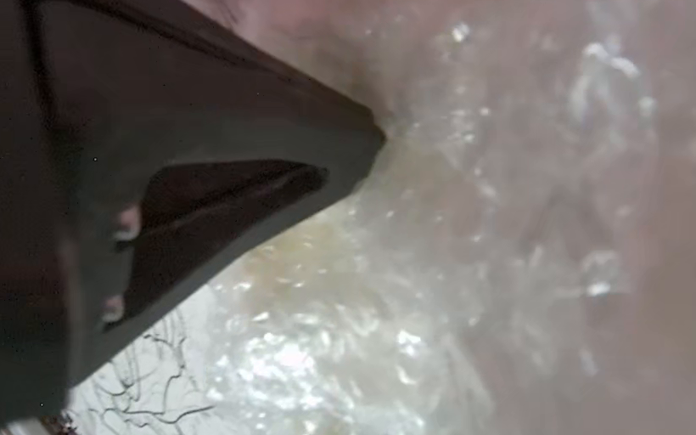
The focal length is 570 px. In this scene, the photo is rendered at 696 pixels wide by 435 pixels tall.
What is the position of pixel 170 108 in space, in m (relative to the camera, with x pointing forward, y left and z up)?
(0.074, 0.024, 0.014)

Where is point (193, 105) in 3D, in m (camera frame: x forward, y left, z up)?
(0.078, 0.022, 0.015)

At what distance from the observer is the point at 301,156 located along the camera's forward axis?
106 millimetres

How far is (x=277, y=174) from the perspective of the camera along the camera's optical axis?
12.0 cm

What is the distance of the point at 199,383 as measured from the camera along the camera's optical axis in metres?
0.199

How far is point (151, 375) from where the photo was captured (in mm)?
212

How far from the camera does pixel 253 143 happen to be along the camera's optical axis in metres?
0.092

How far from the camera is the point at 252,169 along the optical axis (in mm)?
120

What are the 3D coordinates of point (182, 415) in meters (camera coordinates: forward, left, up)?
(0.208, 0.063, -0.068)

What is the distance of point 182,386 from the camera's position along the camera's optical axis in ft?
0.670

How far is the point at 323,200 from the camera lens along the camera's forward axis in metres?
0.124

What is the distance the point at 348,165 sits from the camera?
12.1 centimetres
